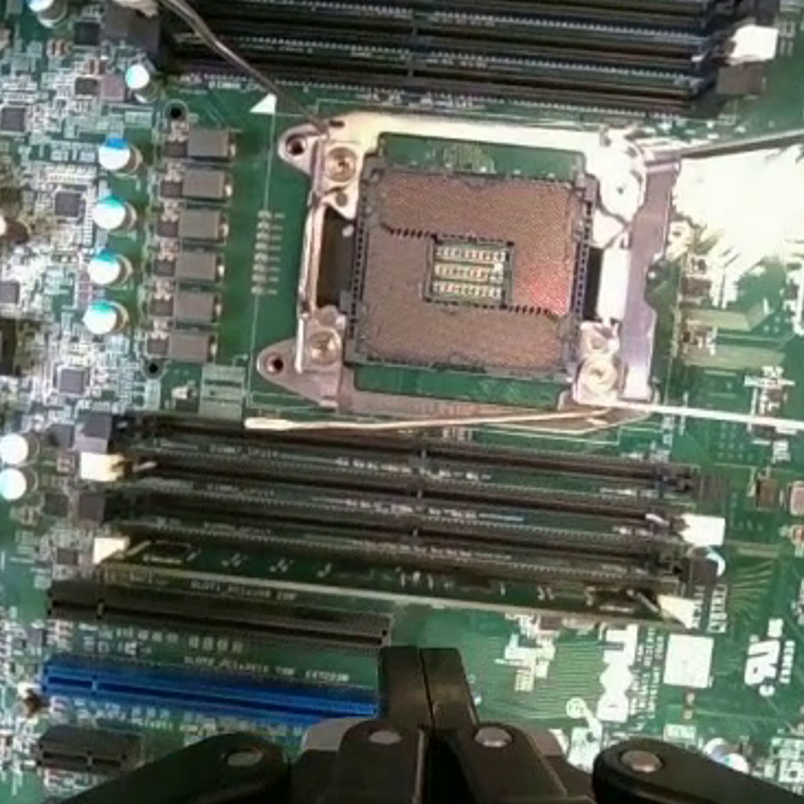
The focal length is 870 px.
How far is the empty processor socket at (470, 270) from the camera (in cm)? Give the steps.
Physical size ≈ 6.1 cm
Opposite edges: (355, 261), (596, 281)
Size in pixels = sqrt((596 - 355)^2 + (281 - 261)^2) = 242 px
Distance from the camera = focal length * physical size / size in pixels = 870 * 6.1 / 242 = 21.9 cm
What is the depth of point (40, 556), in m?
0.233
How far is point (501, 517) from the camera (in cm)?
22.3
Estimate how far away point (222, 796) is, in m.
0.095
